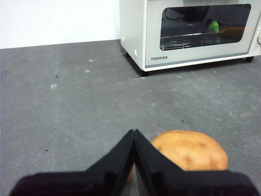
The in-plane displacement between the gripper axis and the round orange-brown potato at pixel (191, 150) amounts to 0.058 meters right and 0.044 meters down.
